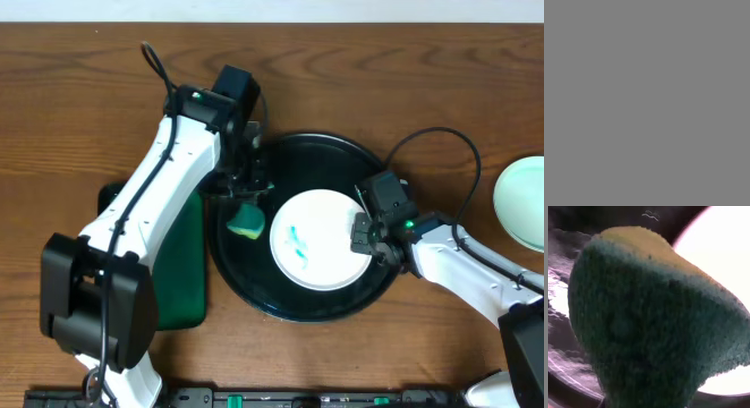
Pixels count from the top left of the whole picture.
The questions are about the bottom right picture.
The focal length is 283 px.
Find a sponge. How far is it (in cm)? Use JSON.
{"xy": [656, 332], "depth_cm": 6.6}
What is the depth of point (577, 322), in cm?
7.6
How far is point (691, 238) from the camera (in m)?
0.20
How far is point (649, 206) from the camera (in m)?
0.18
